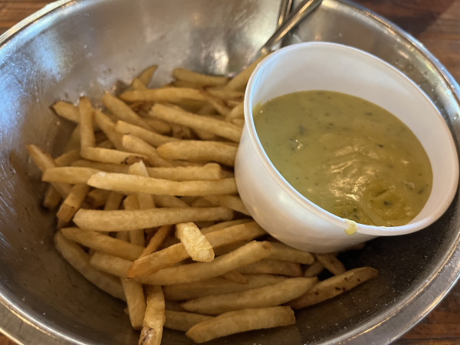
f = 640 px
<question>In the real world, how wide is the white ceramic ramekin? I need it in mm. Digits only.</question>
<answer>96</answer>
<question>Give an estimate of the overall length of the french fry at [146, 218]. I need it in mm. Digits only.</question>
<answer>65</answer>
<question>Longest visible extent of the green chile queso sauce? I need it in mm. Digits only.</question>
<answer>83</answer>
